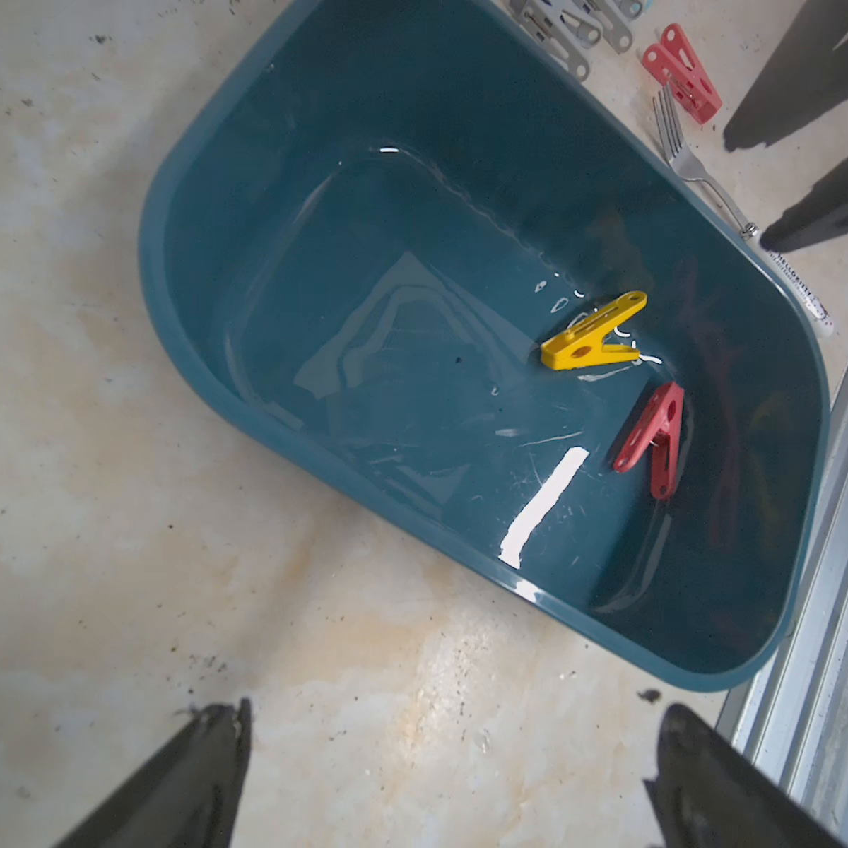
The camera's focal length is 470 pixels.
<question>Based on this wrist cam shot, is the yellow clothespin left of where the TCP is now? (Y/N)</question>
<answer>N.</answer>
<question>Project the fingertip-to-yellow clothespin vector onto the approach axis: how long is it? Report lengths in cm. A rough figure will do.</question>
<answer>Approximately 15cm.</answer>
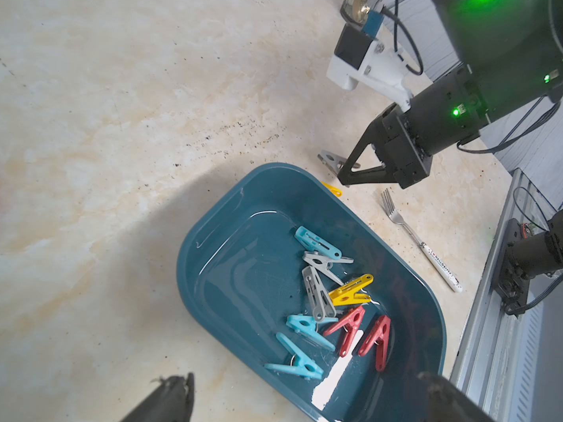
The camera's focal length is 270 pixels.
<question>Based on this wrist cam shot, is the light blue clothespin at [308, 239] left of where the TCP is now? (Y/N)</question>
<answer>N.</answer>
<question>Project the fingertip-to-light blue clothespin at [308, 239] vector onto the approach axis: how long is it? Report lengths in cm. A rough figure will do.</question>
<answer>Approximately 19cm.</answer>
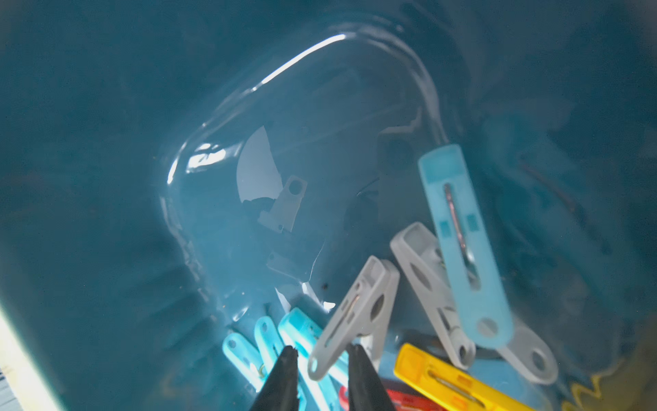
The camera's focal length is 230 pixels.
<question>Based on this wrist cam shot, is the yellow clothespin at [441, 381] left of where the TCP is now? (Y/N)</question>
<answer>N.</answer>
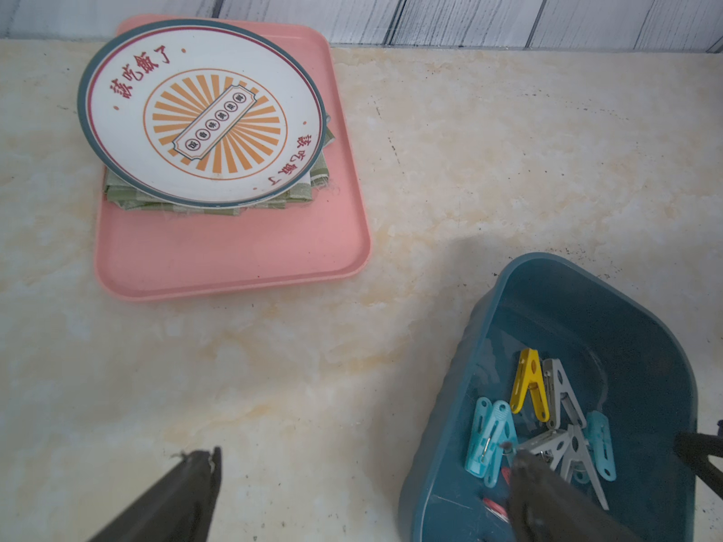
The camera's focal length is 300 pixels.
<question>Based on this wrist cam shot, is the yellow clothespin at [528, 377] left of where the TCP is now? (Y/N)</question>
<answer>N.</answer>
